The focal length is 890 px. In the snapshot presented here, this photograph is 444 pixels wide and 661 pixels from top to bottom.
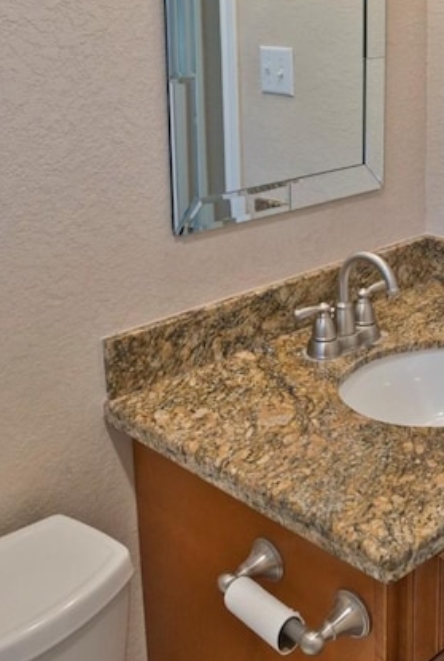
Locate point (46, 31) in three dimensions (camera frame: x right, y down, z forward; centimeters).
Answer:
(-24, -41, 120)

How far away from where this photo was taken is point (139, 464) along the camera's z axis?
4.85ft

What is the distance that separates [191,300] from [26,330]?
31 cm

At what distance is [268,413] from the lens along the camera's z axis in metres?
1.37

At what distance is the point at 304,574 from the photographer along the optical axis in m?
1.22

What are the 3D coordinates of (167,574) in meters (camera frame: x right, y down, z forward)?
(-0.08, 0.37, 1.49)

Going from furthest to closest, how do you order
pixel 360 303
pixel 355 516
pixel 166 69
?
pixel 360 303, pixel 166 69, pixel 355 516

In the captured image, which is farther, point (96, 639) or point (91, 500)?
point (91, 500)

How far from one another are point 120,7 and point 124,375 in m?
0.56

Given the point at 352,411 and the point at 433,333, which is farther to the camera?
the point at 433,333

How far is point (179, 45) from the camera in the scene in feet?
4.40

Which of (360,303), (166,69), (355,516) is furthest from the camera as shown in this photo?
(360,303)

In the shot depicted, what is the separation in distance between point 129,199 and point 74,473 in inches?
16.5

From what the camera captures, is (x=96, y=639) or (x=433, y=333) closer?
(x=96, y=639)

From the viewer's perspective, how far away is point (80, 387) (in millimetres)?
1382

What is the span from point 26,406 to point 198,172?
442 millimetres

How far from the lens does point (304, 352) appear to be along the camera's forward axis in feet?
5.14

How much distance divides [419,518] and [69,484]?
0.56 metres

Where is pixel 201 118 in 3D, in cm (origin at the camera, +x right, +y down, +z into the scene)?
(-3, -34, 141)

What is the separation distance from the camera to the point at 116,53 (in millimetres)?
1281

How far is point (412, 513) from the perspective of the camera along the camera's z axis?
43.3 inches

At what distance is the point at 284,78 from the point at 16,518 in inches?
32.6

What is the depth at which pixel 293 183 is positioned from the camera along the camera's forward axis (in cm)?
159
